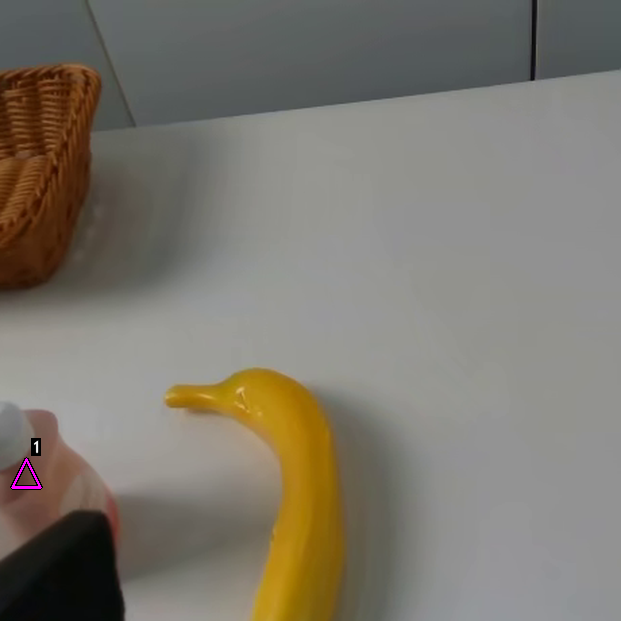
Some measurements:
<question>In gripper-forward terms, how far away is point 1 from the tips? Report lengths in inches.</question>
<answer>7.9 in</answer>
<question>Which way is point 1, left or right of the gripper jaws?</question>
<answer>left</answer>
